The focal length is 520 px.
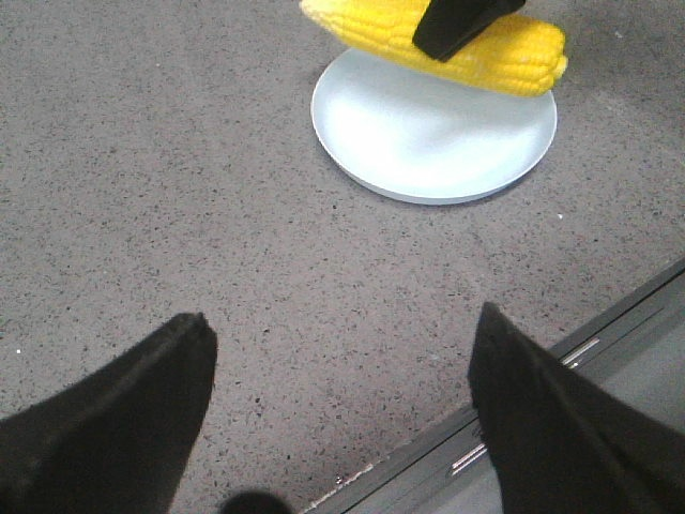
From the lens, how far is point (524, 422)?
92mm

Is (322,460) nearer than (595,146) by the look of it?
Yes

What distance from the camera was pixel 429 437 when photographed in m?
0.28

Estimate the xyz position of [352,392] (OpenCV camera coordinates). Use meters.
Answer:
(0.005, 0.090, 0.298)

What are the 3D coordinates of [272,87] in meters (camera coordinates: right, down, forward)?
(-0.060, -0.123, 0.443)

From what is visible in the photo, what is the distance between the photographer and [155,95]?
443 mm

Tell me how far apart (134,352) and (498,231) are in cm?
30.1

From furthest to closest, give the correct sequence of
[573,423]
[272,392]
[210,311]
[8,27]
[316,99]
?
[8,27] > [316,99] > [210,311] > [272,392] > [573,423]

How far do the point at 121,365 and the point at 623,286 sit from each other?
0.32 metres

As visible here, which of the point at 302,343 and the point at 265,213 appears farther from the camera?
the point at 265,213

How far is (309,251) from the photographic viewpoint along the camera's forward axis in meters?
0.35

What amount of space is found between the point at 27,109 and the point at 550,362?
18.63 inches

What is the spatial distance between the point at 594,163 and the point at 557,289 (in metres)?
0.11

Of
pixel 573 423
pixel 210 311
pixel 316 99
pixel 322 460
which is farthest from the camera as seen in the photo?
pixel 316 99

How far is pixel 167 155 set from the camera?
404 millimetres

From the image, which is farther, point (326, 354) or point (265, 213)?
point (265, 213)

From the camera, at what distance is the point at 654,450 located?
69 millimetres

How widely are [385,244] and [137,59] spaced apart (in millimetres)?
291

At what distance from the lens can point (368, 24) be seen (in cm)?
36.7

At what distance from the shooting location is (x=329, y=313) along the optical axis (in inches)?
12.83

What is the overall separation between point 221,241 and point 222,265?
0.02 m

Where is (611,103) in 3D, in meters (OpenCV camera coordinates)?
(0.213, -0.103, 0.420)

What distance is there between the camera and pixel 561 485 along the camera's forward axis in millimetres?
80
